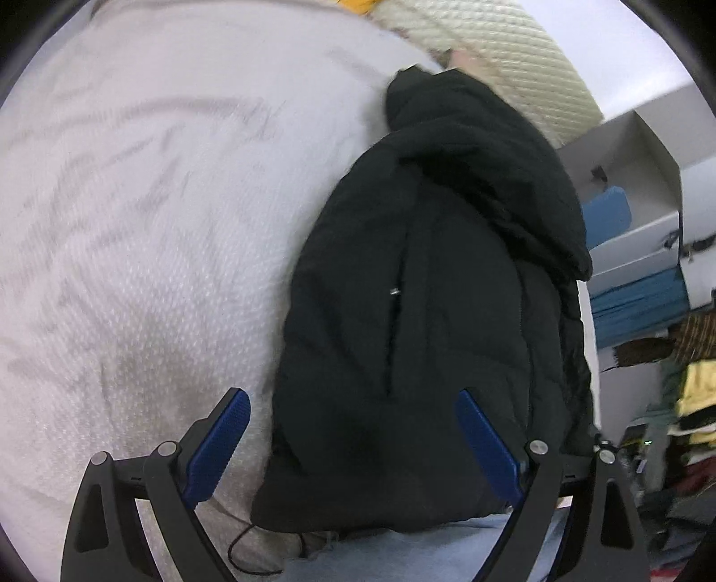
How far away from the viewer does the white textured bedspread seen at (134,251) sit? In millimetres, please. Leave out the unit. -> 151
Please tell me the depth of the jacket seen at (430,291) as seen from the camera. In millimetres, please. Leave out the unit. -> 221
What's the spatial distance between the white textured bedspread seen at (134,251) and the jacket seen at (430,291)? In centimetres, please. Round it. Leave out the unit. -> 24
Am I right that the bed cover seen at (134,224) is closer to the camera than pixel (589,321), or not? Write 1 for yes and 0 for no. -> 1
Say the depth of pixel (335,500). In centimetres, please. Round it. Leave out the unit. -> 13
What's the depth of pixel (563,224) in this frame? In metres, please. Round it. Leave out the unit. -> 0.29
